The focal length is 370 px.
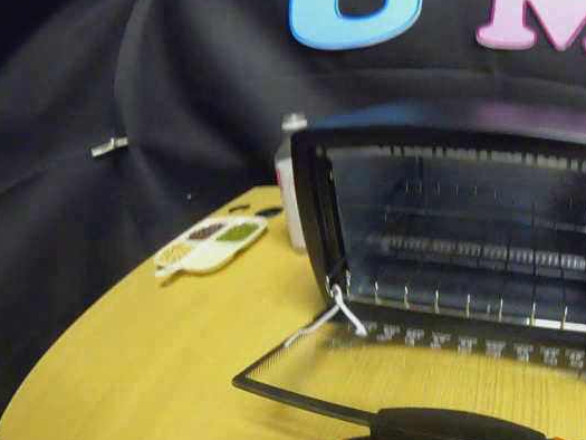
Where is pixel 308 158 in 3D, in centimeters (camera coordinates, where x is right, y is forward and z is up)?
(0.8, 24.7, 4.7)

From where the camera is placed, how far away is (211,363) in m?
0.300

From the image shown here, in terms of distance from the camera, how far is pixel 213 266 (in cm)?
46.6

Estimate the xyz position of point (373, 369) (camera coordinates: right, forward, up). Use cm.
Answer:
(5.4, 24.5, -12.5)

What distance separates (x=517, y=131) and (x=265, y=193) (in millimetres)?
608

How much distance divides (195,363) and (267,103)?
633mm

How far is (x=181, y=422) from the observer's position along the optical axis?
239mm

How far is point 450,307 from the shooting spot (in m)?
0.245

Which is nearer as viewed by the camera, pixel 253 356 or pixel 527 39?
pixel 253 356

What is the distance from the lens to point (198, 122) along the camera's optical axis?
0.825 metres

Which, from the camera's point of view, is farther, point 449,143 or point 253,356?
point 253,356

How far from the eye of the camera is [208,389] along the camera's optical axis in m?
0.268

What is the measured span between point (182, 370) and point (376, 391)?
18.2 cm

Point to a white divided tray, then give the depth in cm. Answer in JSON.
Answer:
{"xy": [212, 242], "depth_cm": 52.1}

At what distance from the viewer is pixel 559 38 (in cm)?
49.3

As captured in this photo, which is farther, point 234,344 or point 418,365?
point 234,344

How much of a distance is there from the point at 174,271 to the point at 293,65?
52.4 cm

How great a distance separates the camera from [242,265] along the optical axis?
1.554 ft
